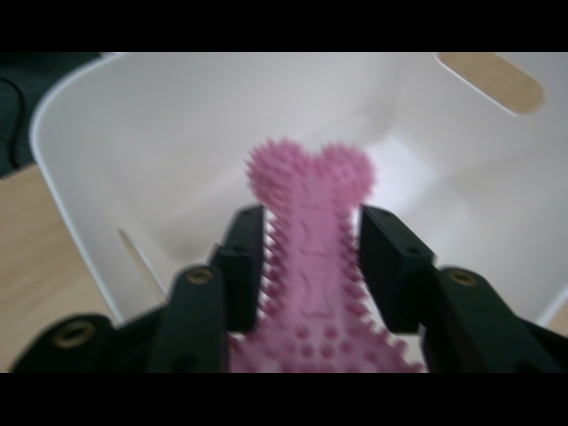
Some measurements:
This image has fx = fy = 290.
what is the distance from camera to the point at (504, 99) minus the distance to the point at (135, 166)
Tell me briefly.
17.3 cm more distance.
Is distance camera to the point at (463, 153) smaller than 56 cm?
Yes.
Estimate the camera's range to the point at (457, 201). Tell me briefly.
Close to 26.3 cm.
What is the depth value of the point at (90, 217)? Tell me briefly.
Approximately 11.3 cm.
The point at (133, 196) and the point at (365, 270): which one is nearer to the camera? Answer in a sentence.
The point at (365, 270) is nearer.
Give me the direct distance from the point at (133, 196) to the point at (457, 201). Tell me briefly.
Close to 26.6 cm.
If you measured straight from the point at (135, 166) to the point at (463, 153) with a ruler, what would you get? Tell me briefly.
Straight line: 25.1 cm.
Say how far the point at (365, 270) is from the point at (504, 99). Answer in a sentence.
My estimate is 37.6 cm.
